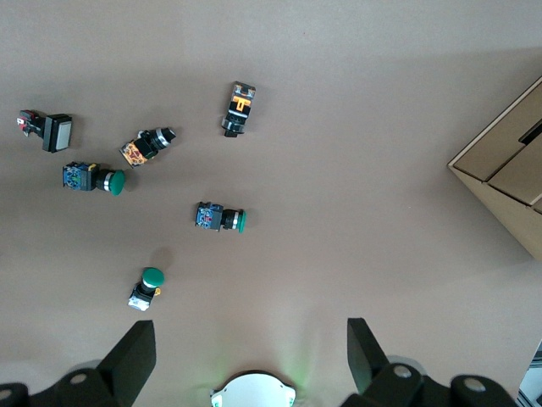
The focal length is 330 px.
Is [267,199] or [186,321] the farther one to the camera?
[186,321]

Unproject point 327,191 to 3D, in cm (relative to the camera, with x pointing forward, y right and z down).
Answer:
(55.0, 9.1, -2.3)

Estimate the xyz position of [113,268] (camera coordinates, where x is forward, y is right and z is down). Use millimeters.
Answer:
(577, -281, 112)

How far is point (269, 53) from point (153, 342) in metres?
0.412

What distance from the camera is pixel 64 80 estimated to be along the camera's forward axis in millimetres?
445

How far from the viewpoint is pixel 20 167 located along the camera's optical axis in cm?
48.9

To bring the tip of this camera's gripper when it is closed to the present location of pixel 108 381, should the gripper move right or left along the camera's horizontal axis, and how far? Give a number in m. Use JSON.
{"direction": "left", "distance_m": 0.046}

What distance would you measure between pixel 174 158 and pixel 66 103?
164 millimetres

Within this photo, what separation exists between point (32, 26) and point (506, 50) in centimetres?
65.4

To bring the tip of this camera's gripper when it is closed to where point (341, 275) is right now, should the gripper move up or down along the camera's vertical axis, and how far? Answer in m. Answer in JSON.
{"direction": "down", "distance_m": 0.076}

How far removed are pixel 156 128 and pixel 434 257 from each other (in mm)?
549

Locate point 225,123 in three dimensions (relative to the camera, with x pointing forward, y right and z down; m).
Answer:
(0.467, -0.067, -0.116)

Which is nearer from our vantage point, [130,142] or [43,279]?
[130,142]

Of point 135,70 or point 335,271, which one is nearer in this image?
point 135,70

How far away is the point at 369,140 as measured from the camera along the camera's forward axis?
519 millimetres

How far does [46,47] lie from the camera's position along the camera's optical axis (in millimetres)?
427

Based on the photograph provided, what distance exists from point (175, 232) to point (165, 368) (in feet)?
1.095

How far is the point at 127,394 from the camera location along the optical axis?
121 millimetres

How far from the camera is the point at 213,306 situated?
63.2cm

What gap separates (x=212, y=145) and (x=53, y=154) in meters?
0.236

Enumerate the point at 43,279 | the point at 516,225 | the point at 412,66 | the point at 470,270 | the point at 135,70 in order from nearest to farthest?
1. the point at 135,70
2. the point at 412,66
3. the point at 516,225
4. the point at 43,279
5. the point at 470,270

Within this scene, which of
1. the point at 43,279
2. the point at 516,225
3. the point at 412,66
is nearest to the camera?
the point at 412,66

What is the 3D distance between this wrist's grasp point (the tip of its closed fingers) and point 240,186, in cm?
38.2

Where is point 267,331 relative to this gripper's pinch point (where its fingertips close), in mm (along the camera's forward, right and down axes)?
(508, -1, 201)

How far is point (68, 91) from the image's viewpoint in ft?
1.482

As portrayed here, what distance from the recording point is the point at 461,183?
56.7 centimetres

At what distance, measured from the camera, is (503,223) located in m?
0.598
